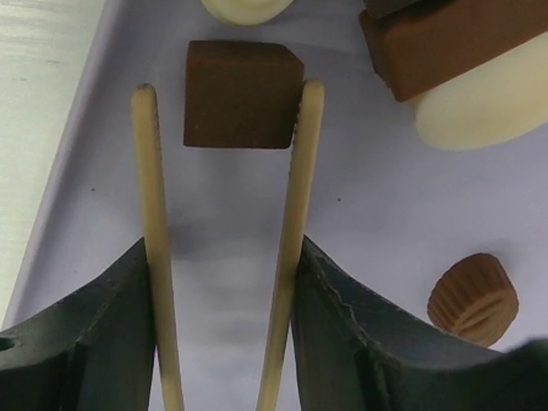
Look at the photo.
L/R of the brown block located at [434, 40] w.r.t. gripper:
Right.
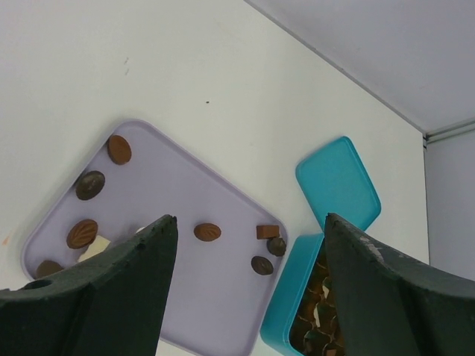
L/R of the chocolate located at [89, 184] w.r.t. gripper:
Left.
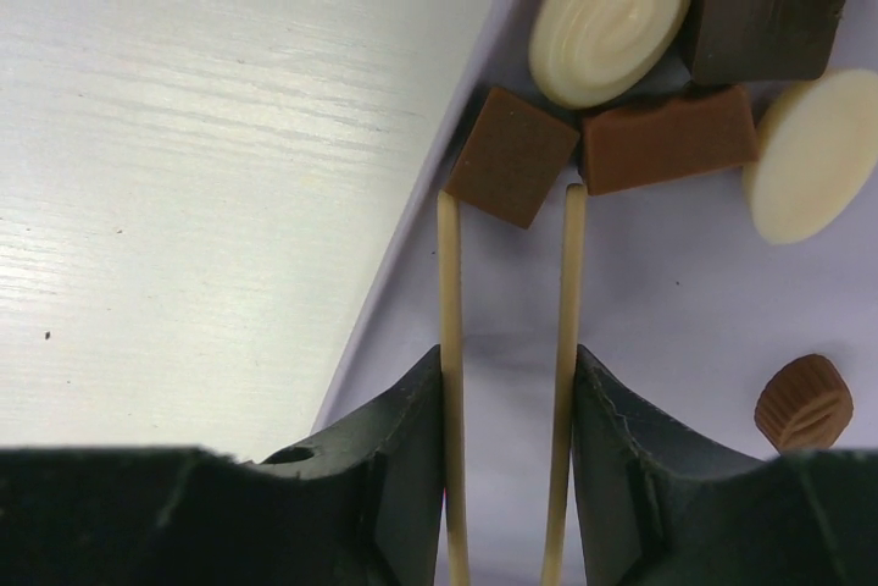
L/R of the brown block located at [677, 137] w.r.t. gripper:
Right.
